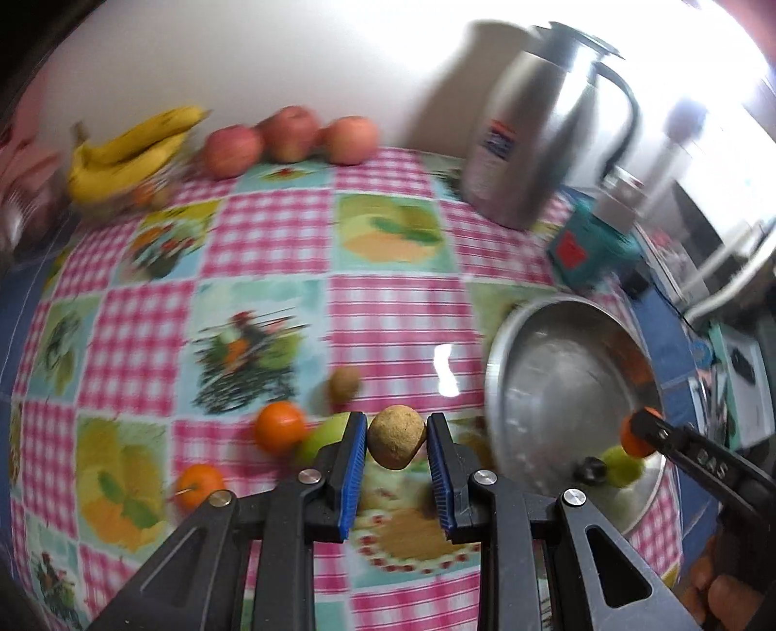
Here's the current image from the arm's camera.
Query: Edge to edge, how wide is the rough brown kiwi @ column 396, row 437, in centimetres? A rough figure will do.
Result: Just about 2 cm.
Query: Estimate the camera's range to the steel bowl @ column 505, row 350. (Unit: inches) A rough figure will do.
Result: It's about 8 in away.
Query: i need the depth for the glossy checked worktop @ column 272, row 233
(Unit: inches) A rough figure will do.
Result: About 10 in from the camera.
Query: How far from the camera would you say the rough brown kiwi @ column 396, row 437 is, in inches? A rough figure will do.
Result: It's about 4 in away.
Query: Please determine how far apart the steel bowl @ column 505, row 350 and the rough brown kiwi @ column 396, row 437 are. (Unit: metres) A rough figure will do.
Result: Somewhere around 0.13 m.
